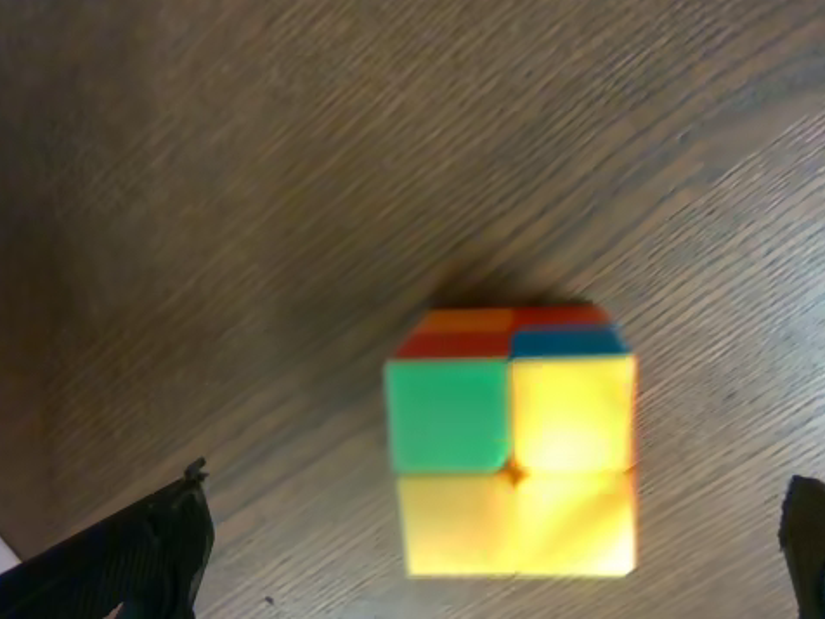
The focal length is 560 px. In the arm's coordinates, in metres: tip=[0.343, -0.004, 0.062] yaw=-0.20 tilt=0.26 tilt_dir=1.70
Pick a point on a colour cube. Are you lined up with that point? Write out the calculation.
Colour cube: at (513, 444)
Going straight down, the gripper lands at: (491, 452)
Error right in the image: about 0.005 m
Error up in the image: about 0.002 m
Image right, in the arm's axes = (cos(yaw), sin(yaw)) = (cos(-0.20), sin(-0.20)) = (0.980, -0.199)
Image up, in the arm's axes = (-sin(yaw), cos(yaw)) = (0.199, 0.980)
Move = error right * image right + error up * image up = 0.005 * (0.980, -0.199) + 0.002 * (0.199, 0.980) = (0.005, 0.001) m
Goal = tip + move = (0.343, -0.004) + (0.005, 0.001) = (0.348, -0.003) m
Distance to move = sqrt(0.005^2 + 0.001^2) = 0.005 m
Lined up (within 0.02 m)? 0.005 < 0.02, so yes
